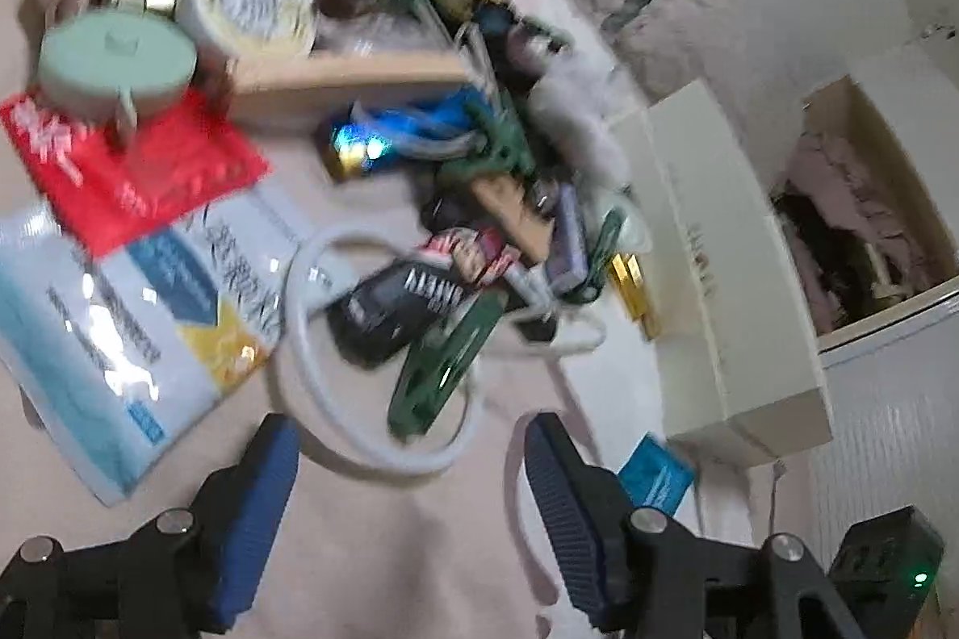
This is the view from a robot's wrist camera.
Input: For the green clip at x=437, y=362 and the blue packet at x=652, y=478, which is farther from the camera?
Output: The farther one is the blue packet.
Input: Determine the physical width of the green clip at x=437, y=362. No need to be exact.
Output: I'd estimate 2 cm.
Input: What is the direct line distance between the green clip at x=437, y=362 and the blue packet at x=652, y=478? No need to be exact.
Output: Roughly 12 cm in a straight line.
